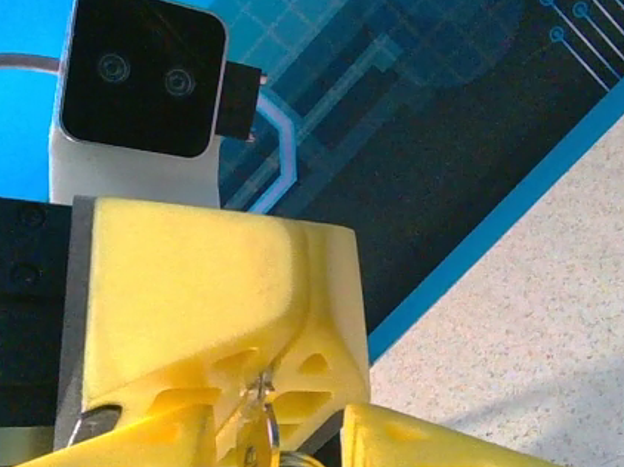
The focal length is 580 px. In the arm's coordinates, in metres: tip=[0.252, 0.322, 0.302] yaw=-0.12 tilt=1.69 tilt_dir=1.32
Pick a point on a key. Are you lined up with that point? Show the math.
Key: pixel (262, 436)
Spot straight below the gripper: (278, 432)
Gap right in the picture ≈ -0.004 m
Gap up in the picture ≈ 0.002 m
Picture right, in the arm's axes = (cos(yaw), sin(yaw)) = (cos(-0.12), sin(-0.12)) = (0.993, -0.120)
Picture up, in the arm's axes = (-sin(yaw), cos(yaw)) = (0.120, 0.993)
Move = gap right × picture right + gap up × picture up = -0.004 × (0.993, -0.120) + 0.002 × (0.120, 0.993) = (-0.004, 0.002) m
New position = tip + move = (0.252, 0.322) + (-0.004, 0.002) = (0.248, 0.324) m
Distance to move = √((-0.004)² + 0.002²) = 0.004 m
Lined up (within 0.02 m)? 0.004 < 0.02, so yes
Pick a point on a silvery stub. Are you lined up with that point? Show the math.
Silvery stub: pixel (262, 384)
Spot straight below the gripper: (278, 432)
Gap right in the picture ≈ 0.005 m, after correcting for the viewing angle (in raw pixels, the point is left of the landing spot)
Gap up in the picture ≈ -0.002 m
Picture right, in the arm's axes = (cos(yaw), sin(yaw)) = (cos(-0.12), sin(-0.12)) = (0.993, -0.120)
Picture up, in the arm's axes = (-sin(yaw), cos(yaw)) = (0.120, 0.993)
Move = gap right × picture right + gap up × picture up = 0.005 × (0.993, -0.120) + (-0.002) × (0.120, 0.993) = (0.005, -0.003) m
New position = tip + move = (0.252, 0.322) + (0.005, -0.003) = (0.257, 0.319) m
Distance to move = √(0.005² + (-0.003)²) = 0.006 m
Lined up (within 0.02 m)? 0.006 < 0.02, so yes
